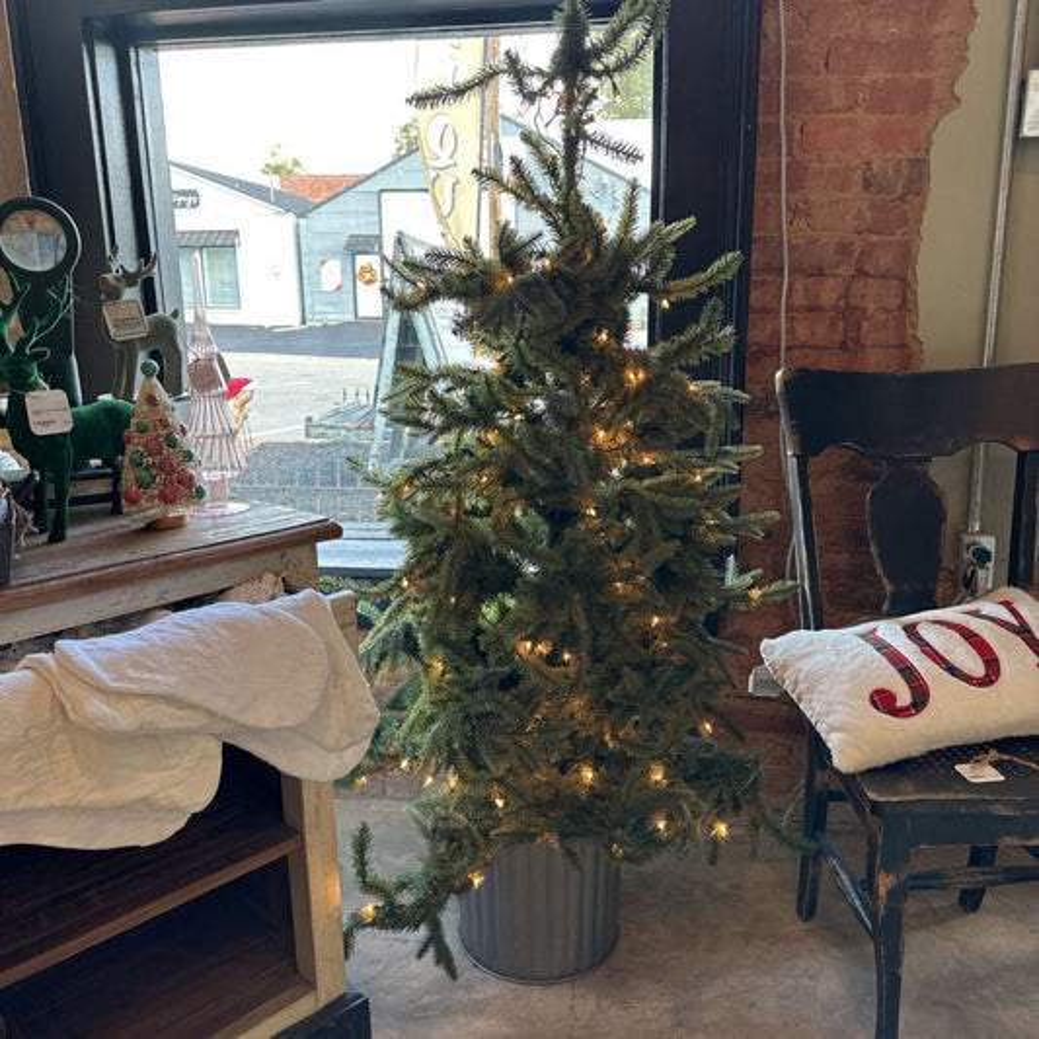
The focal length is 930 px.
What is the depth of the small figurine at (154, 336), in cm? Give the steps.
Edges: (115, 247), (132, 399)
True size ≈ 24.7 cm
Size in the image = √((132 - 115)² + (399 - 247)²) = 153 px
Depth = focal length · true size / size in the image = 930 · 24.7 / 153 = 150.1 cm
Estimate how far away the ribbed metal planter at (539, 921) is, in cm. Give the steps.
Edges: (457, 913), (619, 913)
True size ≈ 29.1 cm
Size in the image = 619 - 457 = 162 px
Depth = focal length · true size / size in the image = 930 · 29.1 / 162 = 167.1 cm
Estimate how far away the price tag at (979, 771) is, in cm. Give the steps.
Edges: (954, 768), (1004, 780)
True size ≈ 7.8 cm
Size in the image = √((1004 - 954)² + (780 - 768)²) = 51 px
Depth = focal length · true size / size in the image = 930 · 7.8 / 51 = 142.2 cm
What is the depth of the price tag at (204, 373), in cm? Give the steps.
Edges: (188, 378), (224, 378)
True size ≈ 5.7 cm
Size in the image = 224 - 188 = 36 px
Depth = focal length · true size / size in the image = 930 · 5.7 / 36 = 147.2 cm
